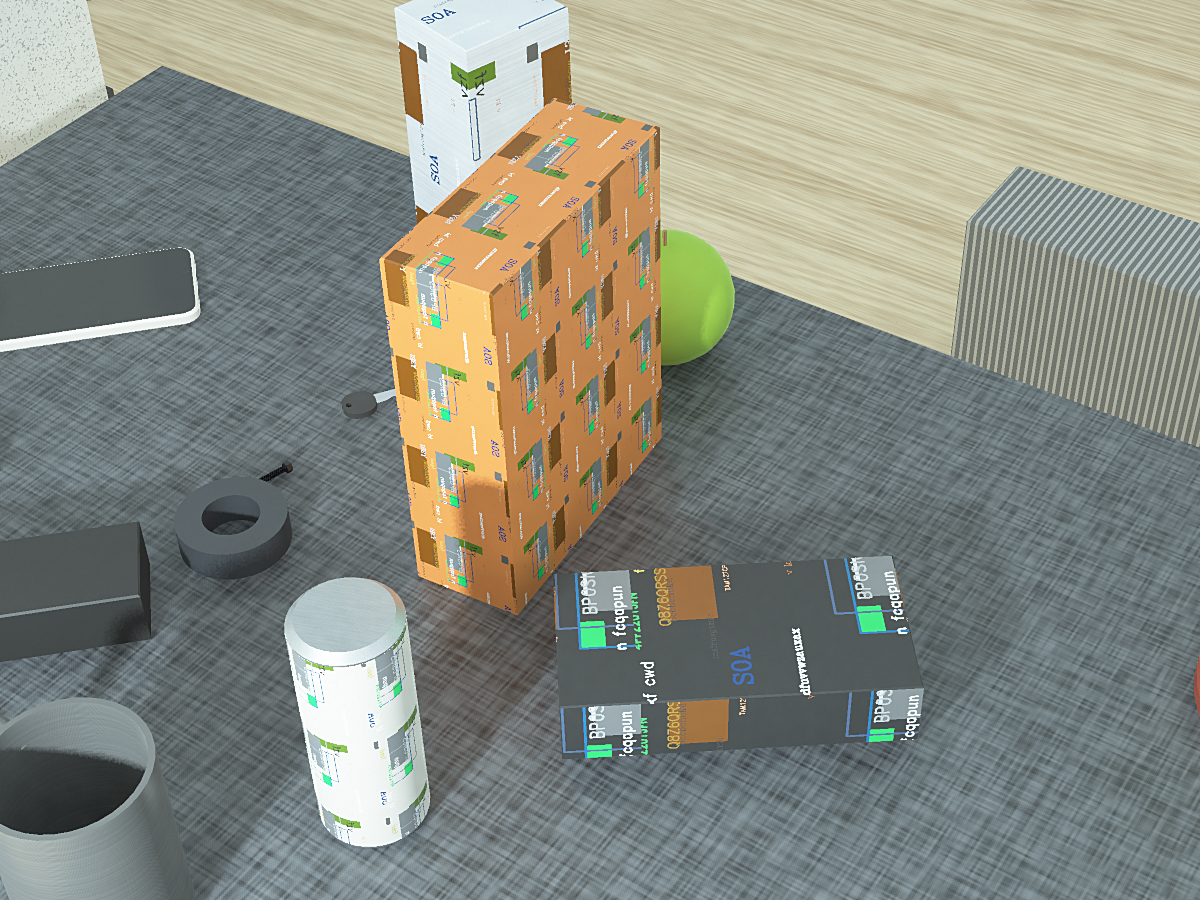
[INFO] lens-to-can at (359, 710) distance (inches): 33
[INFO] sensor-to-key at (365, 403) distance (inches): 45
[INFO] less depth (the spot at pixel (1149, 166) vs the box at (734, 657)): box at (734, 657)
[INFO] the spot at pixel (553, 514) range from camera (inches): 40
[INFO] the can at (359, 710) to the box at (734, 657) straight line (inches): 8
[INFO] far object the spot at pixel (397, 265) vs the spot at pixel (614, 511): spot at pixel (614, 511)
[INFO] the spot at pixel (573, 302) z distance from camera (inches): 38
